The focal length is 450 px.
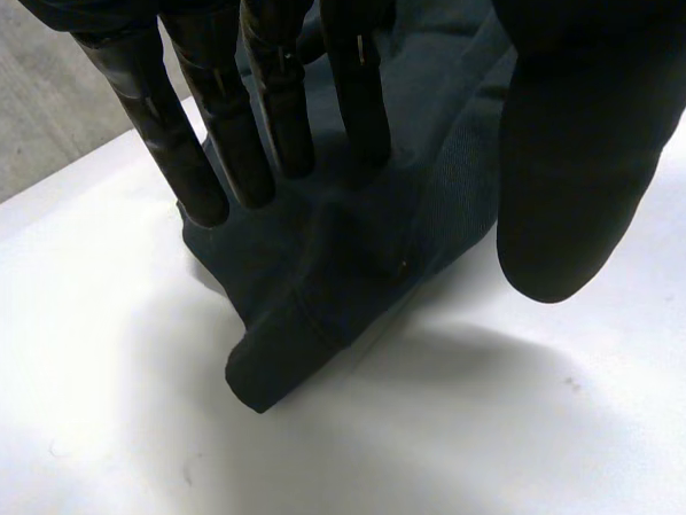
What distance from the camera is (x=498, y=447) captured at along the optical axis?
166mm

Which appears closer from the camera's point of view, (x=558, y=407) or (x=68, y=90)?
(x=558, y=407)

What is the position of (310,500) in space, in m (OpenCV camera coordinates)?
(-0.012, 0.092, 0.169)

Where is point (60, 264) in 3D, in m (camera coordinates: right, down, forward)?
(-0.215, 0.005, 0.345)

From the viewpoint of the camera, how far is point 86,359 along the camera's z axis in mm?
256

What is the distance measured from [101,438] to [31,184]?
0.441 meters

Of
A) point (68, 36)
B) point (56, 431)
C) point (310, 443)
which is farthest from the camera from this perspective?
point (68, 36)

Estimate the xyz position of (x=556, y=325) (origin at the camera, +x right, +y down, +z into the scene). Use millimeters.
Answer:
(95, 30, 198)

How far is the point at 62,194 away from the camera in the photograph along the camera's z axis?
45.3cm

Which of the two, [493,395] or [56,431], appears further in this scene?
[56,431]

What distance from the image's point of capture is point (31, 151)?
1.729 feet

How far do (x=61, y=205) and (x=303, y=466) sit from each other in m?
0.369

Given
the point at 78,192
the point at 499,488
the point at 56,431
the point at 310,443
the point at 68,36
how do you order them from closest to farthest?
the point at 499,488
the point at 310,443
the point at 56,431
the point at 78,192
the point at 68,36

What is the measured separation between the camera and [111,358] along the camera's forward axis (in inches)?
9.92

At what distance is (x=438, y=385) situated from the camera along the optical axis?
0.191 metres

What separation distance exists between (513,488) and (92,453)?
18.4cm

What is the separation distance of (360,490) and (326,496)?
0.013 m

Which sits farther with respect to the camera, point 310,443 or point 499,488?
point 310,443

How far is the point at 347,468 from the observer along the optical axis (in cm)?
17.5

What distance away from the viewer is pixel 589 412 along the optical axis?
0.550 feet

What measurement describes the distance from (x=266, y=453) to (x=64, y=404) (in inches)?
4.84

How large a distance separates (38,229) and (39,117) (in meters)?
0.213

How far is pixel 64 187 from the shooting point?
469 mm
